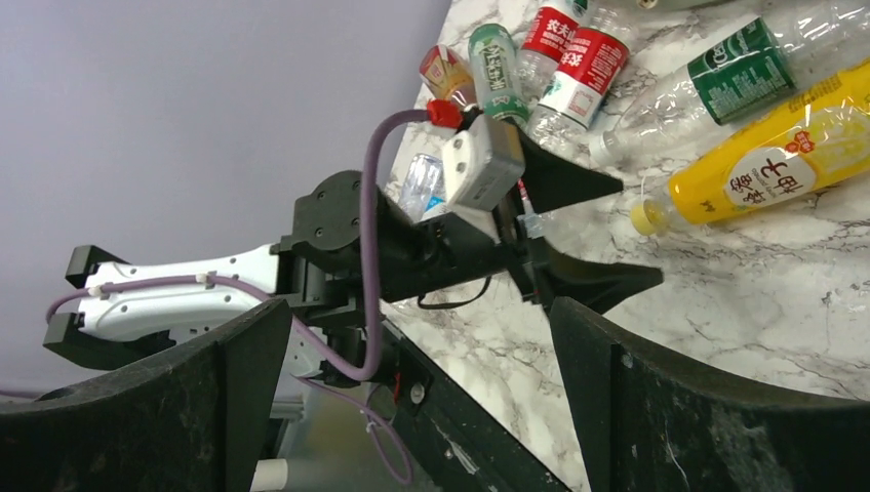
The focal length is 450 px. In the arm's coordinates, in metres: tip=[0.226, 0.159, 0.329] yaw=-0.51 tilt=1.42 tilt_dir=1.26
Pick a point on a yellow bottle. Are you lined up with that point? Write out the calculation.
Yellow bottle: pixel (801, 149)
Going straight down, the gripper lands at: (760, 384)
Offset right in the picture ≈ 0.084 m
Offset up in the picture ≈ 0.135 m
Picture right, in the arm's axes = (cos(yaw), sin(yaw)) = (cos(-0.51), sin(-0.51)) = (0.873, -0.488)
Picture up, in the arm's axes = (-sin(yaw), cos(yaw)) = (0.488, 0.873)
Move = offset right * picture right + offset up * picture up = 0.084 * (0.873, -0.488) + 0.135 * (0.488, 0.873) = (0.139, 0.077) m
New position = tip + move = (0.226, 0.159) + (0.139, 0.077) = (0.365, 0.236) m
Length of the move = sqrt(0.139^2 + 0.077^2) = 0.159 m
Lined up (within 0.02 m)? 0.159 >= 0.02, so no
